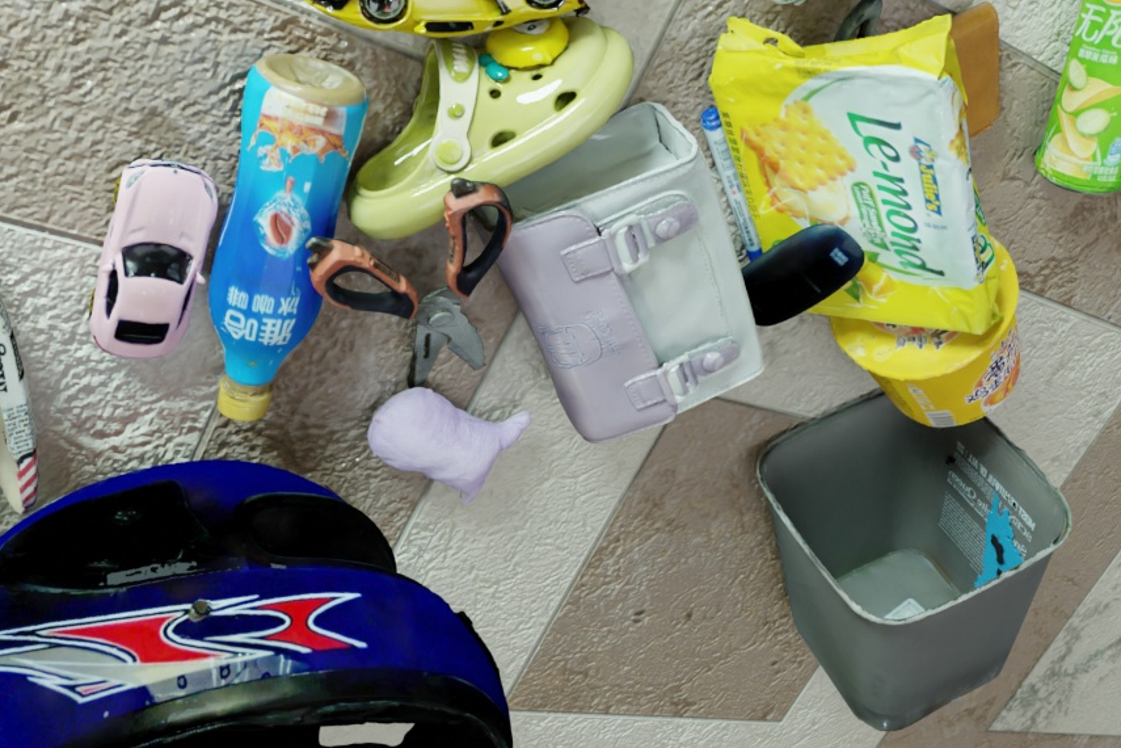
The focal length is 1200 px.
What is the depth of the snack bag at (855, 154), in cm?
79.7
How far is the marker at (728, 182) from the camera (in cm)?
83.9
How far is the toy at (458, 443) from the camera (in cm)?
82.1
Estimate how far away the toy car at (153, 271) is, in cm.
67.5
